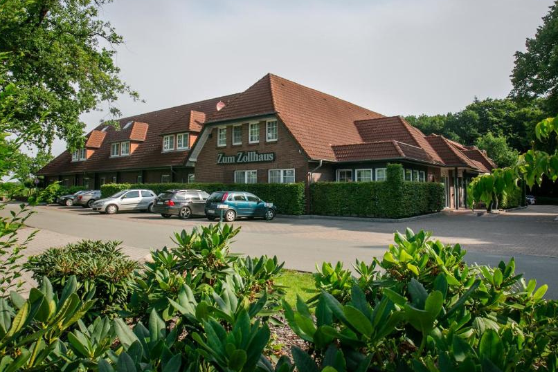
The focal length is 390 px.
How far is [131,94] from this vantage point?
2125 centimetres

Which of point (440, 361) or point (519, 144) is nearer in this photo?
point (440, 361)

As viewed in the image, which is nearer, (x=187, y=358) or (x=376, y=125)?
(x=187, y=358)

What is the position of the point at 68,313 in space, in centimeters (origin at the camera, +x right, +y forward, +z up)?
(-94, 175, -57)

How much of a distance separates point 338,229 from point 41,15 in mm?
17814

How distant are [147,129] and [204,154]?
12951 millimetres

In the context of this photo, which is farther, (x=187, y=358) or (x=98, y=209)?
(x=98, y=209)

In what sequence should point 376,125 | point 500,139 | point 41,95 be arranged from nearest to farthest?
1. point 41,95
2. point 376,125
3. point 500,139

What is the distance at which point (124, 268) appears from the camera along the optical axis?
4458 millimetres

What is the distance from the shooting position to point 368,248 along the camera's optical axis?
40.0ft

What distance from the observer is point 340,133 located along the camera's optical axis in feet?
97.7

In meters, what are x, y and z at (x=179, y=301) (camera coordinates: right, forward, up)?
(-0.53, 2.09, -0.61)

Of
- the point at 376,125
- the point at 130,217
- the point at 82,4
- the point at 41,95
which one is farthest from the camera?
the point at 376,125

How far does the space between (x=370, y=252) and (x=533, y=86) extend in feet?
62.8

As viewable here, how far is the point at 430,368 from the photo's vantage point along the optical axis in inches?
46.8

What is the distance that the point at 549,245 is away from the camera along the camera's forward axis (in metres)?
13.4

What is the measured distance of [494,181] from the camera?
2.56 m

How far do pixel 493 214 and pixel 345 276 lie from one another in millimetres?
32577

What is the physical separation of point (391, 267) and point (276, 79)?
92.5 feet

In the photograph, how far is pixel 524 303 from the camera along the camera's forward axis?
2447 mm

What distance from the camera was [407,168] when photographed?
26.3m

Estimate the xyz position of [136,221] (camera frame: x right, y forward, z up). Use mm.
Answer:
(-7872, 21430, -1943)

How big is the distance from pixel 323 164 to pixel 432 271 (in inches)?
918
